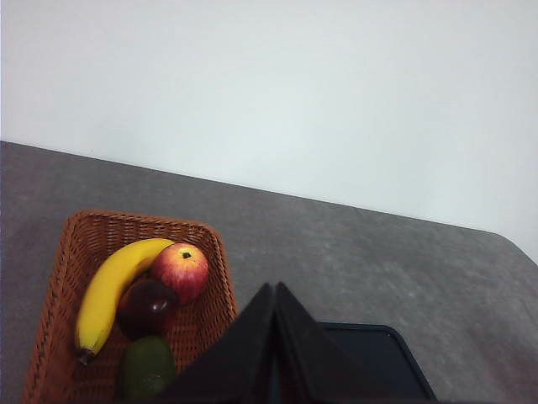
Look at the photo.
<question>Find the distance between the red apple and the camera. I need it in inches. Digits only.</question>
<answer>17.9</answer>
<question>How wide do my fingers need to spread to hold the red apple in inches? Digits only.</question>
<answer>2.7</answer>
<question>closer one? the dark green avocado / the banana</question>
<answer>dark green avocado</answer>
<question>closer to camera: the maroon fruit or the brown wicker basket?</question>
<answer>maroon fruit</answer>
